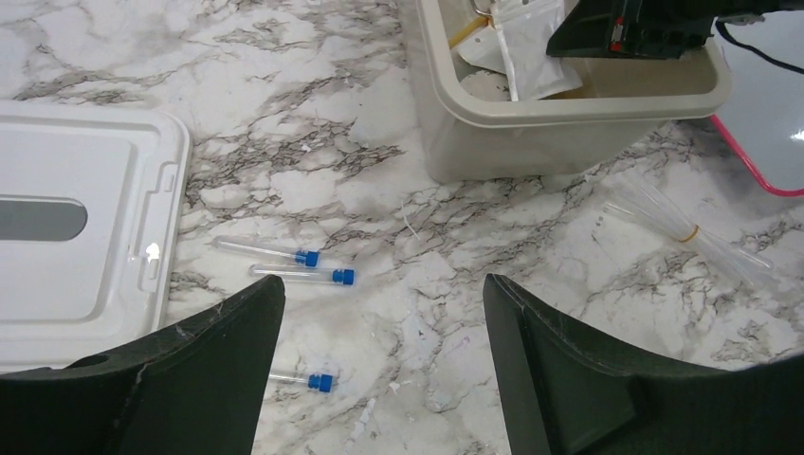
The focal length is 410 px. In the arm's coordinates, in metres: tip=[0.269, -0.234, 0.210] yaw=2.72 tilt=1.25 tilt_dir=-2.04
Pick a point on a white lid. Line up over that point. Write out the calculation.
White lid: pixel (93, 160)
Going straight down, the gripper lands at: (359, 345)
Offset right in the picture ≈ -0.221 m
Offset up in the picture ≈ 0.142 m
Picture right, in the arm's axes = (cos(yaw), sin(yaw)) = (cos(2.72), sin(2.72)) = (-0.912, 0.409)
Picture up, in the arm's axes = (-sin(yaw), cos(yaw)) = (-0.409, -0.912)
Move = offset right × picture right + offset up × picture up = -0.221 × (-0.912, 0.409) + 0.142 × (-0.409, -0.912) = (0.143, -0.220) m
New position = tip + move = (0.269, -0.234) + (0.143, -0.220) = (0.412, -0.454) m
Length of the move = √(0.143² + (-0.220)²) = 0.262 m
Lined up before moving (within 0.02 m)? 0.262 ≥ 0.02, so no
